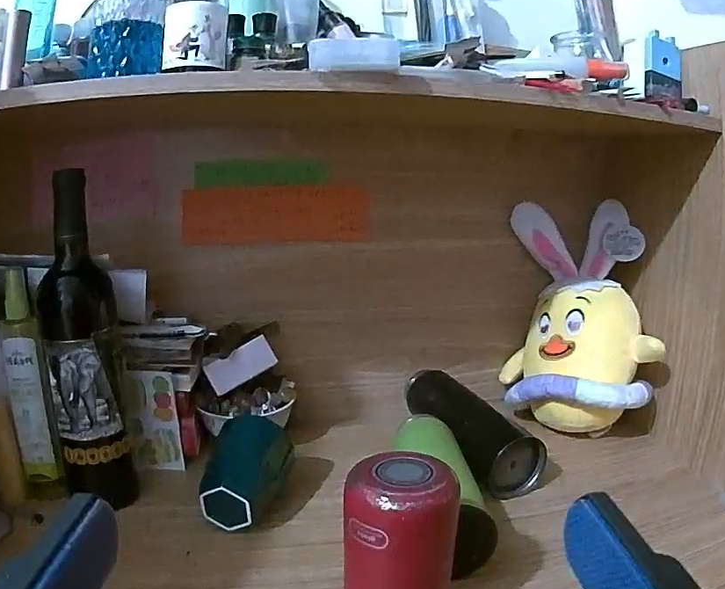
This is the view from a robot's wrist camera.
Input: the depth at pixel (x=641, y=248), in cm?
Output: It's roughly 58.4 cm from the lens.
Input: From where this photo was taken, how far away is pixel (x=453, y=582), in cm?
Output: Close to 34.7 cm.
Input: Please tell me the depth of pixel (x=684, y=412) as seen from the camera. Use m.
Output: Around 0.516 m.
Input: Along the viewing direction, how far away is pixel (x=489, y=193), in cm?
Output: Maybe 63.9 cm.
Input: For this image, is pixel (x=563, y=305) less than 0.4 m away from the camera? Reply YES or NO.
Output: NO
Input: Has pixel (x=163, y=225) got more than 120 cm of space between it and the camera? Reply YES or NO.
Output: NO
